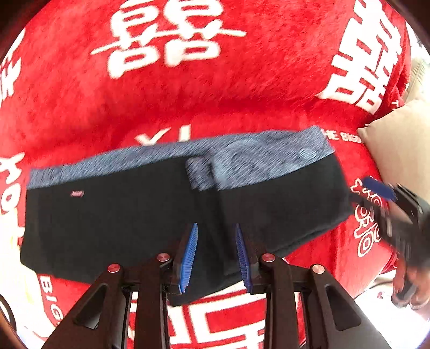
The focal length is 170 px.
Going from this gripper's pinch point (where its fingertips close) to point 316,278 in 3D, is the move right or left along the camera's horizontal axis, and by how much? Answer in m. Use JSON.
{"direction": "right", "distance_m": 0.047}

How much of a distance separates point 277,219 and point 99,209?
0.250 metres

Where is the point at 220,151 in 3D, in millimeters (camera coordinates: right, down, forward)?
(6, -42, 223)

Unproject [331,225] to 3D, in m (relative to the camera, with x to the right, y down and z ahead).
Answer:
(0.178, 0.065, 0.206)

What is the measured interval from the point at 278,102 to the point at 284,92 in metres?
0.028

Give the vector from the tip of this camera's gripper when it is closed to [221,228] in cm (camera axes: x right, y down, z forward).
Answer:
(0.7, 2.0, 6.7)

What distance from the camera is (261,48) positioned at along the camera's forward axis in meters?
0.156

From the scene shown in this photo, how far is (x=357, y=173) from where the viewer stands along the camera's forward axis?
284 mm

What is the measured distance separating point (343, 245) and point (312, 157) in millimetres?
172

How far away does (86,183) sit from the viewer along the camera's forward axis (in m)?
0.200

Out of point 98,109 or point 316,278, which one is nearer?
point 316,278

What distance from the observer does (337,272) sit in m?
0.199

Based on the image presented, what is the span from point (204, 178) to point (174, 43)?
7.06 inches

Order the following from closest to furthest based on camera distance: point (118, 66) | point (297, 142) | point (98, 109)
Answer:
point (118, 66) < point (98, 109) < point (297, 142)

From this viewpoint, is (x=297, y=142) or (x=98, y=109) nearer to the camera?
(x=98, y=109)

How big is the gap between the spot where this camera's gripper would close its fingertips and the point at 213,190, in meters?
0.088

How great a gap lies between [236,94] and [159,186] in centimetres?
18.2

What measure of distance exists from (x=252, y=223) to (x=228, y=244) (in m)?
0.041

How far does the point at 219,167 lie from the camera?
0.219m

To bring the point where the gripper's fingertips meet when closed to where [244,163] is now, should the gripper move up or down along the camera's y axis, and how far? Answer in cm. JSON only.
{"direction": "up", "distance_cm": 6.1}

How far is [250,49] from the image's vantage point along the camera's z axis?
0.158 meters

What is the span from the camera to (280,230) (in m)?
0.202

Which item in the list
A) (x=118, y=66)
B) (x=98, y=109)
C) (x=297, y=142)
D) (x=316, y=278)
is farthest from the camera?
(x=297, y=142)

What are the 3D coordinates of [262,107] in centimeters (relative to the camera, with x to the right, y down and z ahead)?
(8.4, -13.9, 27.6)

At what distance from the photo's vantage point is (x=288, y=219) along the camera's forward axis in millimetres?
208

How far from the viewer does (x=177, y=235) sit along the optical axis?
0.191 metres

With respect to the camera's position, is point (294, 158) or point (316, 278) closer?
point (316, 278)
